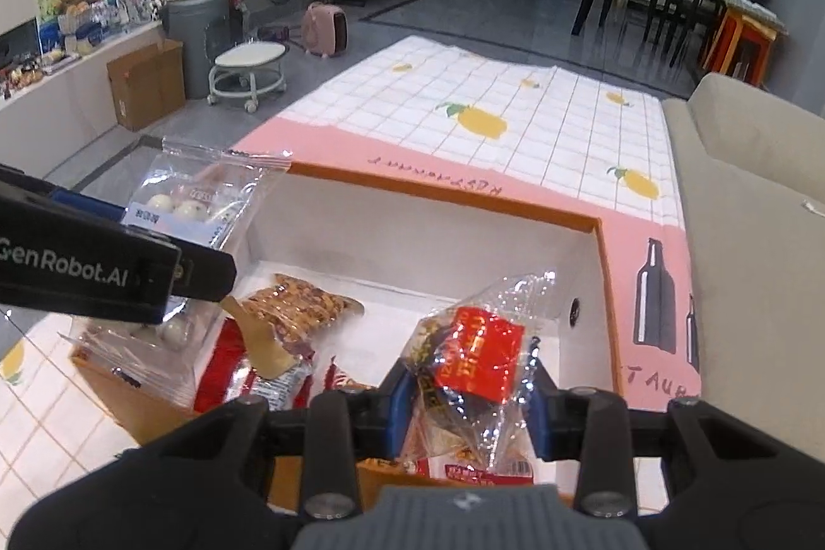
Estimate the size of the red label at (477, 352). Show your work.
True span: about 2.0 cm
Edge pixels: (444, 342), (516, 364)
Apparent span = sqrt((516 - 444)^2 + (364 - 342)^2) = 75 px
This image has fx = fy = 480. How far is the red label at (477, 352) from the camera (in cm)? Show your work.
Distance = focal length * true span / apparent span = 480 * 2.0 / 75 = 12.8 cm
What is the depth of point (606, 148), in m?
0.689
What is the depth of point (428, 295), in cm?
40.6
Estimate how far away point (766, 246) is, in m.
0.561
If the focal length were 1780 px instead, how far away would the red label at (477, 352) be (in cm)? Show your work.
Distance = focal length * true span / apparent span = 1780 * 2.0 / 75 = 47.5 cm
